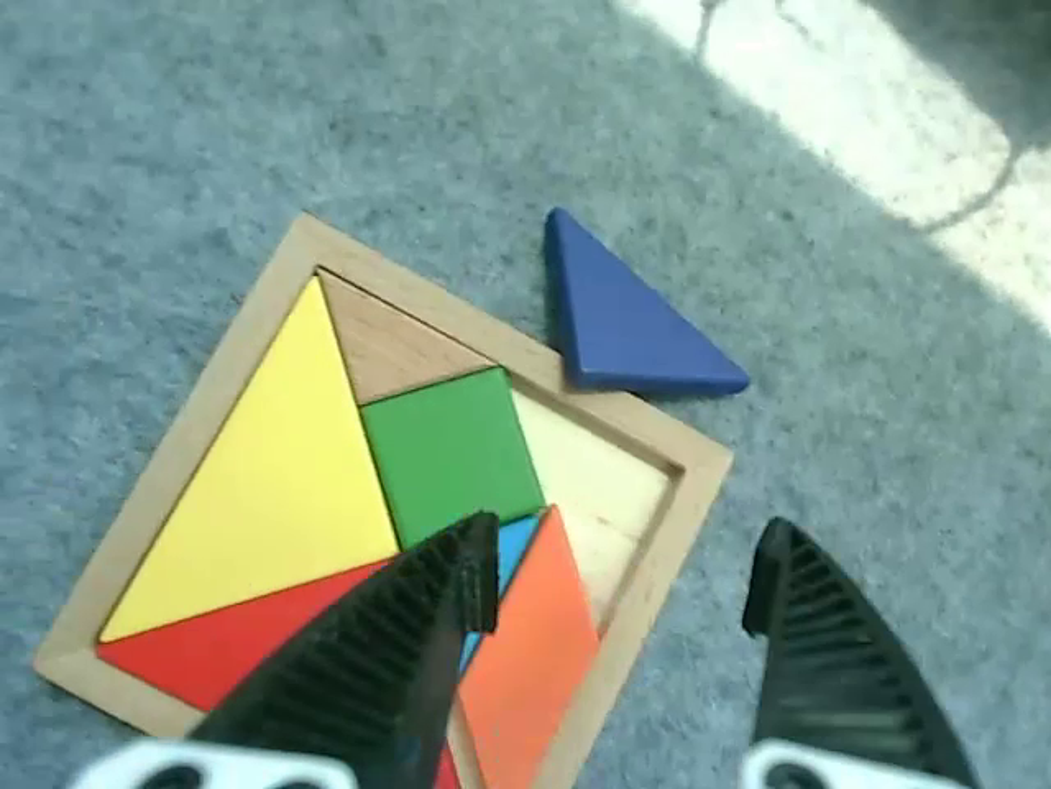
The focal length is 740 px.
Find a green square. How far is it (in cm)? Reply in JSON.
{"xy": [450, 452], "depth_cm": 17.5}
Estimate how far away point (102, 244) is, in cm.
18.3
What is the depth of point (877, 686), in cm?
8.6
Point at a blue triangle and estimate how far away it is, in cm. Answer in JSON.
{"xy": [626, 337], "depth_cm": 17.9}
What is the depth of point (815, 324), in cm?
20.0
